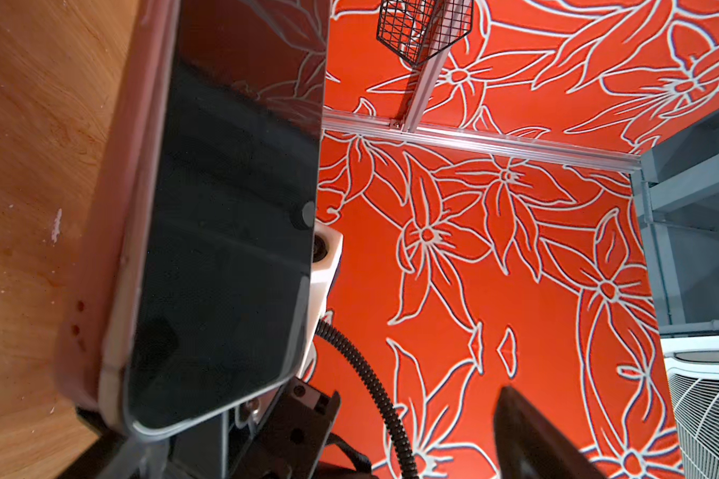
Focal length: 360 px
From the hand's current position, the phone at (191, 336) is to the left.
Relative to the camera, the phone at (191, 336) sits at a depth of 8.1 cm.
To bring the jaws onto the phone at (191, 336) vertically in the wrist view, the gripper should travel 2.7 cm up.
